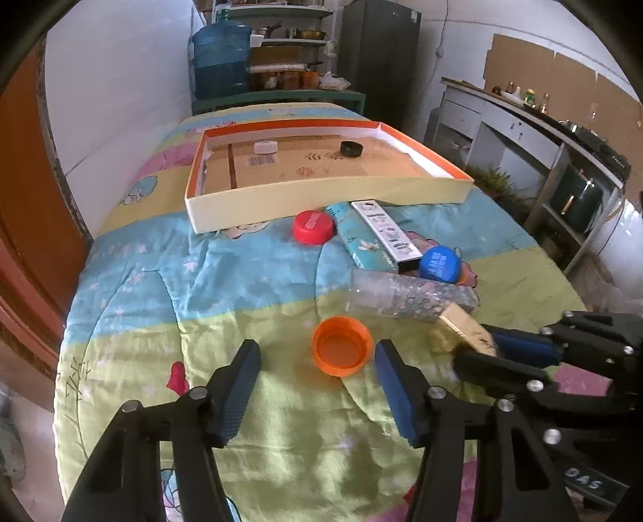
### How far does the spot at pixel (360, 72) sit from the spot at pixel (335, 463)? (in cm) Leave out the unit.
230.8

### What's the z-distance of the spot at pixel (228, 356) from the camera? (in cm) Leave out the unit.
11.8

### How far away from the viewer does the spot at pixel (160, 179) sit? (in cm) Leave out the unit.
25.0

